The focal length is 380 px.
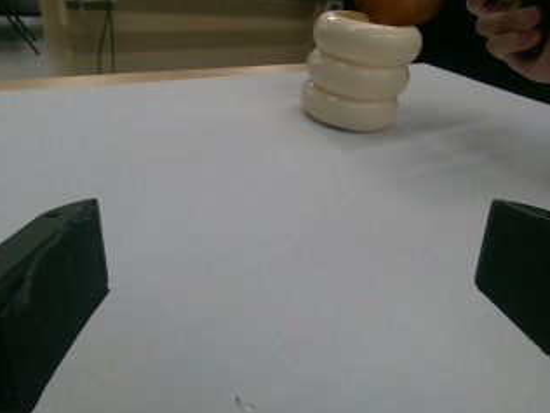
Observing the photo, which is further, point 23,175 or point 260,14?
point 260,14

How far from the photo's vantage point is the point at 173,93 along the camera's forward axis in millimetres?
406

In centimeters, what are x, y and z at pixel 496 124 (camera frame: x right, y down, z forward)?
(27.0, -10.0, 47.6)

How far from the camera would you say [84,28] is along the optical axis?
1.344 meters

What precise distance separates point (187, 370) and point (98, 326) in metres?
0.044

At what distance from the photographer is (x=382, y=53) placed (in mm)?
340

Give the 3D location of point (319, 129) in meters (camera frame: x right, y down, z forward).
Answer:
(0.043, -0.076, 0.378)

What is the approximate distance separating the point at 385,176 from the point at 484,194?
0.081 m

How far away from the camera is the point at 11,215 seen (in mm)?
203

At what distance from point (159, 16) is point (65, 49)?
1.245ft

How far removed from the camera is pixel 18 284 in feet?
0.193

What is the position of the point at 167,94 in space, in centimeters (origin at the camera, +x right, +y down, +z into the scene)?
(-11.5, -11.9, 39.7)

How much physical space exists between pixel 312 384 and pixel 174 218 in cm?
12.3

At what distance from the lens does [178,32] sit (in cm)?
152.0

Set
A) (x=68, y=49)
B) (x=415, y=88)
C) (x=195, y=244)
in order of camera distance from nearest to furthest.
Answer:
(x=195, y=244) → (x=415, y=88) → (x=68, y=49)

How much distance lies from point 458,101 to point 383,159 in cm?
26.2

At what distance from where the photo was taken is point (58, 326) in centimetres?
6.9

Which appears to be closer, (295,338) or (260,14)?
(295,338)

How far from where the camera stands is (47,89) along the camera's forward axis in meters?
0.360

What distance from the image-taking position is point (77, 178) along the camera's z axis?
0.243 metres

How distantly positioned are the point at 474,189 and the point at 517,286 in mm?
262

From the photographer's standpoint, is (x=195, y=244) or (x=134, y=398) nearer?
(x=134, y=398)

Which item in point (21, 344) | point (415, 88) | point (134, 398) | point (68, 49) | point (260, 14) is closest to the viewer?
point (21, 344)
